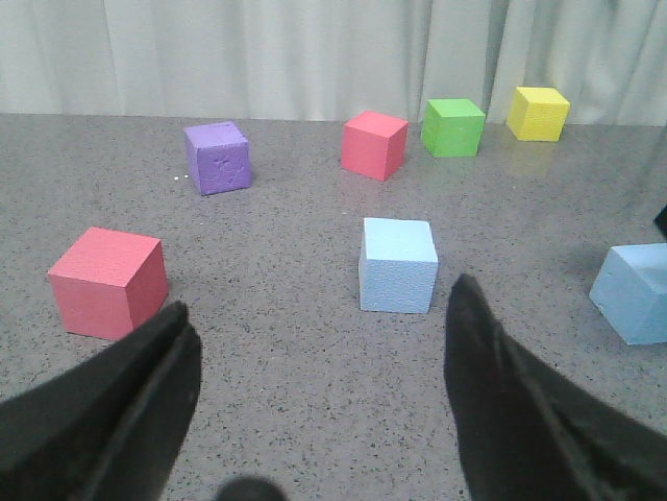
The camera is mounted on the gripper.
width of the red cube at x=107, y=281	9.4 cm
